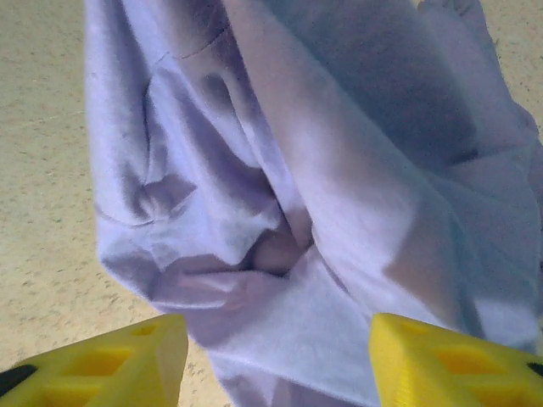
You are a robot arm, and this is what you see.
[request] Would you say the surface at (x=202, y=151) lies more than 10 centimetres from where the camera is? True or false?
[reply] true
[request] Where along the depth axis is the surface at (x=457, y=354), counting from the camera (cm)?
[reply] 7
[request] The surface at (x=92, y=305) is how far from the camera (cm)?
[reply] 25
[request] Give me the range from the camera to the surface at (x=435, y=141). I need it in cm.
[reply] 18
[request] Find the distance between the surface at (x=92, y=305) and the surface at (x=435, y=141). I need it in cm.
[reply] 26
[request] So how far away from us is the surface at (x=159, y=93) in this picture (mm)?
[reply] 130
